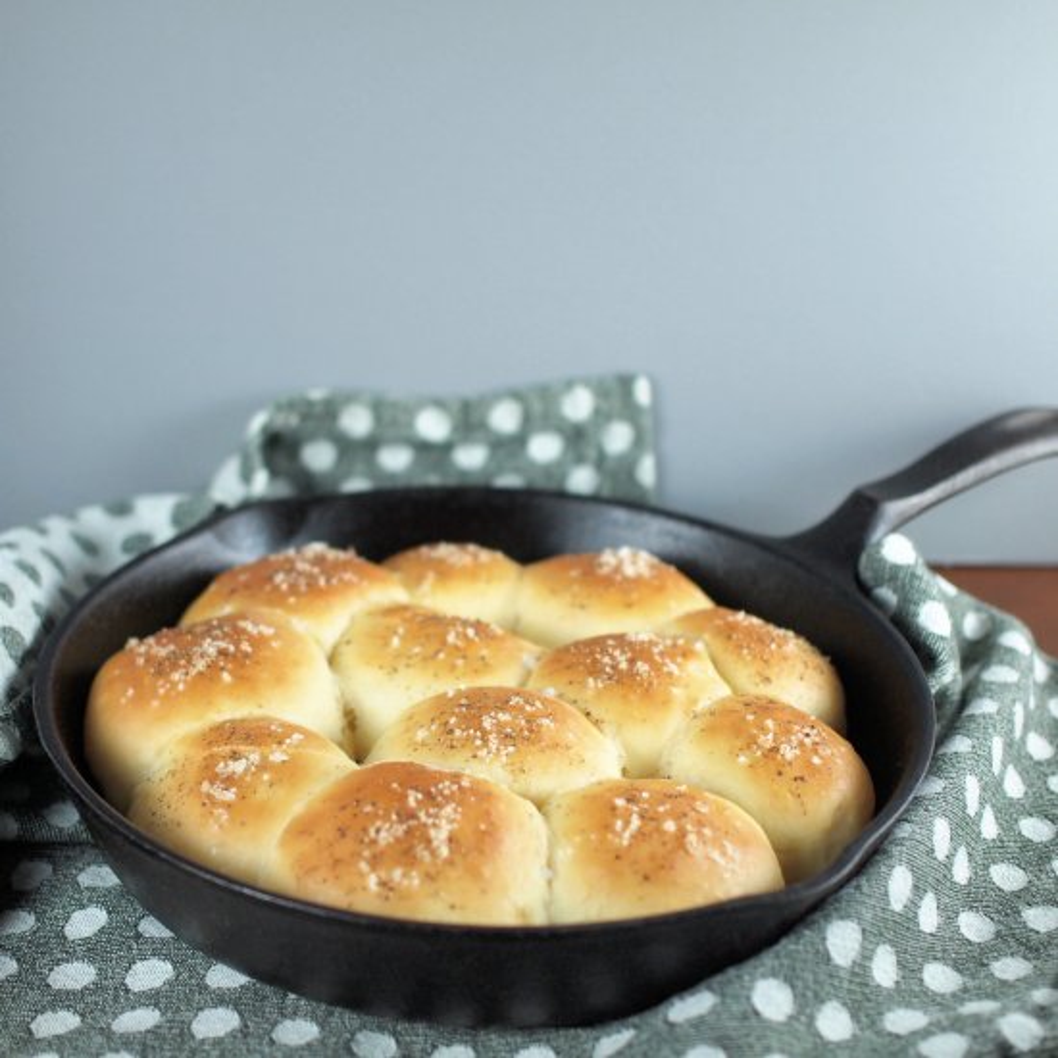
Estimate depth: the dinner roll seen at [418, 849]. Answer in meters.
That's 0.571 metres.

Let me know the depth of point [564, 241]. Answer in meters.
Depth: 0.827 metres.

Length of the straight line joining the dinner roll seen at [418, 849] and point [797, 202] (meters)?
That's roughly 0.348 metres.

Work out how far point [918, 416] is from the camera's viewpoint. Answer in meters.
0.842 metres or so.

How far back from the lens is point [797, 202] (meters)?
0.811 metres.

